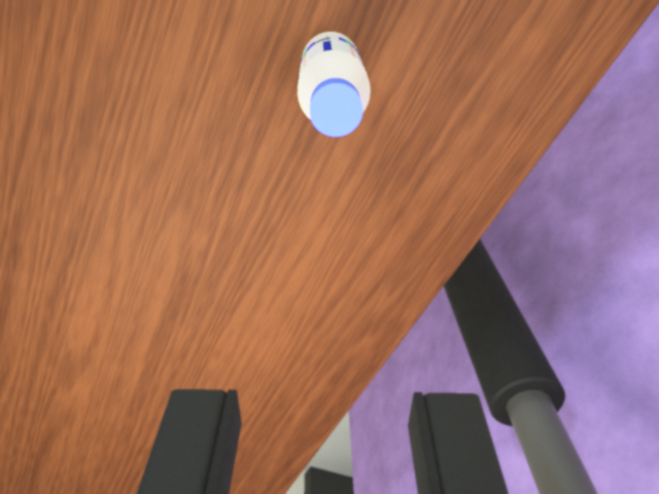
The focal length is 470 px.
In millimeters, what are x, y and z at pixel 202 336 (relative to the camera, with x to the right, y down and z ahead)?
(-141, 98, 523)

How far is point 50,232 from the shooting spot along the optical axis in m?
0.448

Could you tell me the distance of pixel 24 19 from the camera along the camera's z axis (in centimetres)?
35.0

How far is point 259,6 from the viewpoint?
349 mm

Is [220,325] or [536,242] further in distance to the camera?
[536,242]

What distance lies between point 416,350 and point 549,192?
18.31 inches

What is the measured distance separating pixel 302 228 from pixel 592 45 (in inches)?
11.13

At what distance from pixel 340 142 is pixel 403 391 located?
833 millimetres

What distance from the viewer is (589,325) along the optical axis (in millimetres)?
686

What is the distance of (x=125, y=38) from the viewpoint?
35.9cm

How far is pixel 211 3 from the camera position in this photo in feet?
1.139

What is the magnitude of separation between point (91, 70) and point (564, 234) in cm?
73.7

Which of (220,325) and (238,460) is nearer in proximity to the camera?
(220,325)

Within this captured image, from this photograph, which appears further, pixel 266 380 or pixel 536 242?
pixel 536 242

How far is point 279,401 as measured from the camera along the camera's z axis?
0.584m

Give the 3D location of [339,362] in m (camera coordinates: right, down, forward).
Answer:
(0.011, 0.135, 0.550)

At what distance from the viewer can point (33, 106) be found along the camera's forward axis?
0.384 m

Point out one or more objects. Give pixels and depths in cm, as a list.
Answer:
- bottle (333, 83): 25.7 cm
